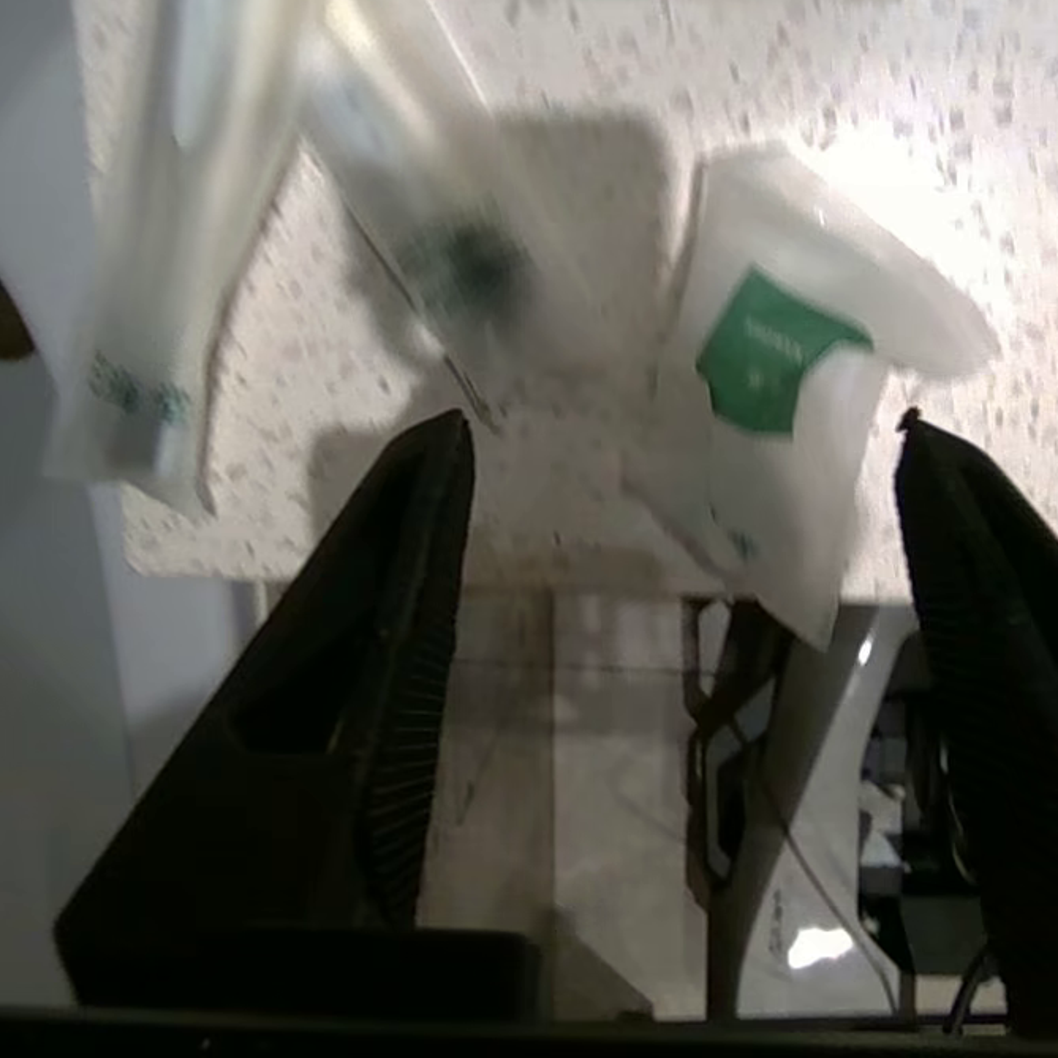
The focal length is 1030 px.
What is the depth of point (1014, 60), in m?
0.207
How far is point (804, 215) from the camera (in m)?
0.197
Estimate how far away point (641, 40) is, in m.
0.213
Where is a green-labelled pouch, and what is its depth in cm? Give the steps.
Position in the image: (775, 396)
Opposite edges: (739, 429), (811, 303)
Size in the image = √((811 − 739)² + (429 − 303)²) = 145 px
Physical size ≈ 2.7 cm
Distance = focal length × physical size ÷ size in the image = 1030 × 2.7 ÷ 145 = 19.2 cm
